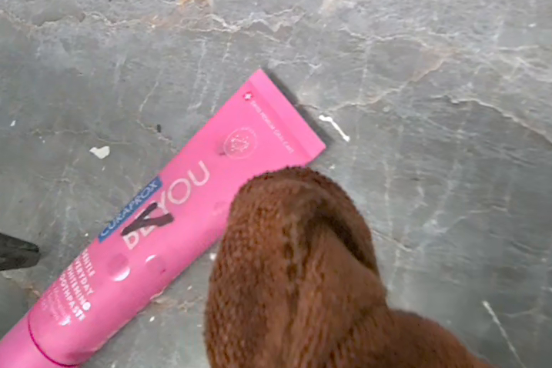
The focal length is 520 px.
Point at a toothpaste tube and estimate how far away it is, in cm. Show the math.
Position in the image: (255, 138)
Endpoints: (117, 215), (177, 275)
Span in the image = √((177 - 117)² + (275 - 215)²) = 85 px
Real span ≈ 3.2 cm
Distance from the camera = focal length · real span / span in the image = 520 · 3.2 / 85 = 19.6 cm
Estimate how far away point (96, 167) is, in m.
0.24
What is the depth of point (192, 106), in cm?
23.3
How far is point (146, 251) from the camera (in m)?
0.20
